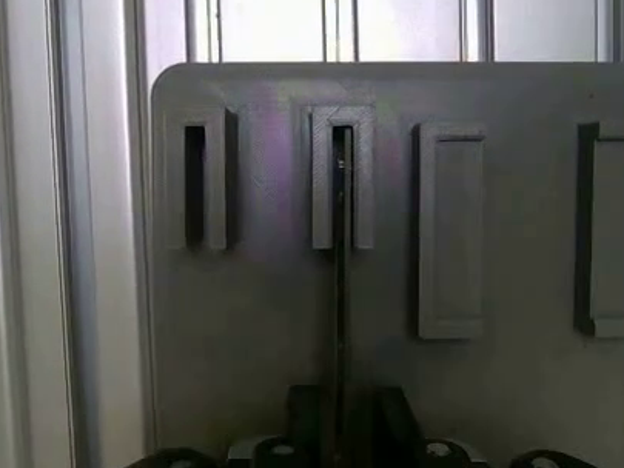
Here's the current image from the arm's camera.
What's the range from the camera to the narrow slotted block at pixel column 341, row 173? A rough figure will do. Reply in plain English. Write N/A for anything that's not in the picture.
The depth of the narrow slotted block at pixel column 341, row 173 is 152 mm.
If you stretched a string from pixel column 194, row 233 straight to pixel column 369, row 14, how long would it be? A rough figure will do. Reply in plain English.
distance from pixel column 194, row 233 to pixel column 369, row 14 is roughly 81 mm
From the camera, how far is the grey fixture plate at pixel column 273, row 368? A rough figure will do. Reply in plain English. Write N/A for anything that's not in the picture.
The image puts the grey fixture plate at pixel column 273, row 368 at a depth of 173 mm.
How far back from the lens is pixel column 130, row 145? A rough figure will do. Reply in plain English.
The scene depth at pixel column 130, row 145 is 174 mm.
